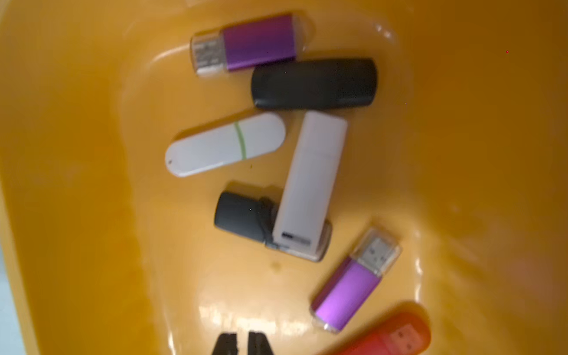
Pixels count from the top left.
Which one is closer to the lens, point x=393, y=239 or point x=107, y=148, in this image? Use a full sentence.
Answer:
Between point x=393, y=239 and point x=107, y=148, the one that comes first in depth is point x=107, y=148.
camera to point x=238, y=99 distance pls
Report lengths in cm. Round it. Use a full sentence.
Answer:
Measured from the camera, point x=238, y=99 is 14 centimeters away.
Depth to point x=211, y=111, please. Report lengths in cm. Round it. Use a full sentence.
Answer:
Seen from the camera, point x=211, y=111 lies at a depth of 14 centimeters.
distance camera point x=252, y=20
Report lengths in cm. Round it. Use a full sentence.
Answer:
From the look of it, point x=252, y=20 is 13 centimeters from the camera.
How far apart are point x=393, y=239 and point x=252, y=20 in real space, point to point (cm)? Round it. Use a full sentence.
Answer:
distance from point x=393, y=239 to point x=252, y=20 is roughly 11 centimeters
